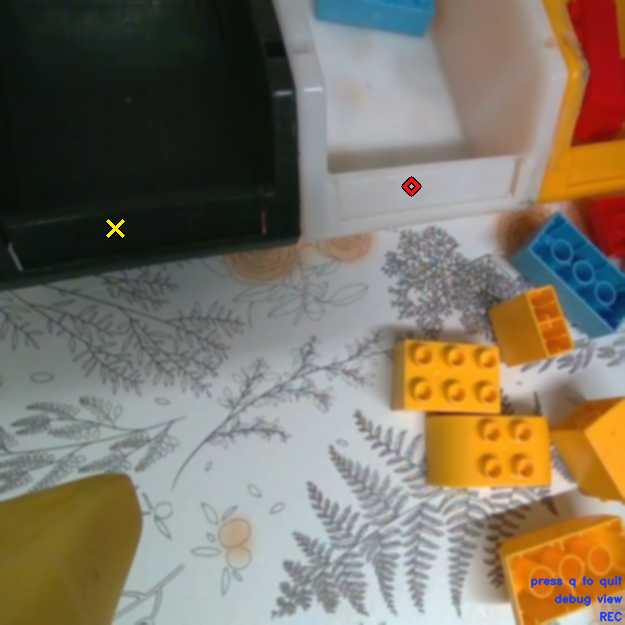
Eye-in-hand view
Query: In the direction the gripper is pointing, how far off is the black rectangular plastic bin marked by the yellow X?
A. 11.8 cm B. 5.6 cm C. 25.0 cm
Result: A. 11.8 cm
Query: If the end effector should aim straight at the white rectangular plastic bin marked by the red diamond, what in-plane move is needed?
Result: 0.7 cm to the right, 1.5 cm up
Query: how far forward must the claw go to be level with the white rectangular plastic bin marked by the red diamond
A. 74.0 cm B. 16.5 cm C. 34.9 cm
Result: B. 16.5 cm
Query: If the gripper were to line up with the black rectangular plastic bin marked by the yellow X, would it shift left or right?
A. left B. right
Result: A. left
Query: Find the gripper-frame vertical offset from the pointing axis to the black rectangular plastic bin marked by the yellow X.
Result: 1.1 cm up
